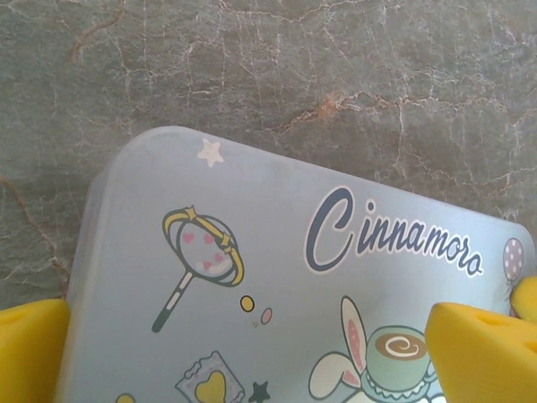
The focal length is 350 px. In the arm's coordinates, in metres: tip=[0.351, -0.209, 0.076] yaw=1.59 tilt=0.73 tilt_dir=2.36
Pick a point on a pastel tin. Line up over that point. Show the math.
Pastel tin: at (243, 273)
Going straight down, the gripper lands at: (246, 317)
Offset right in the image: about -0.001 m
Offset up in the image: about 0.012 m
Image right, in the arm's axes = (cos(yaw), sin(yaw)) = (cos(1.59), sin(1.59)) = (-0.019, 1.000)
Image up, in the arm's axes = (-sin(yaw), cos(yaw)) = (-1.000, -0.019)
Move = offset right * image right + offset up * image up = -0.001 * (-0.019, 1.000) + 0.012 * (-1.000, -0.019) = (-0.012, -0.001) m
Goal = tip + move = (0.351, -0.209) + (-0.012, -0.001) = (0.339, -0.210) m
Length of the move = sqrt((-0.012)^2 + (-0.001)^2) = 0.012 m
Lined up before the move (within 0.02 m)? 0.012 < 0.02, so yes
